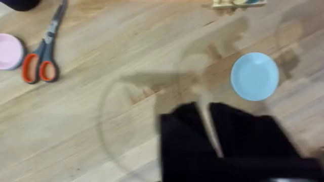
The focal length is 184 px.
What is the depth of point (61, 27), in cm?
42.8
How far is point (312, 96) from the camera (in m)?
0.45
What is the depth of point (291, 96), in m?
0.45
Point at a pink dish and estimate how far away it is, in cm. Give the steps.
Pixel: (10, 51)
Opposite edges: (11, 35), (11, 69)
Size in the image = 69 - 35 = 34 px
Real size ≈ 7.5 cm
Distance = focal length · real size / size in the image = 184 · 7.5 / 34 = 40.6 cm
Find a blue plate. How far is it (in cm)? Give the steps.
Pixel: (255, 75)
Opposite edges: (230, 77), (279, 77)
Size in the image = 279 - 230 = 49 px
Real size ≈ 11.7 cm
Distance = focal length · real size / size in the image = 184 · 11.7 / 49 = 43.9 cm
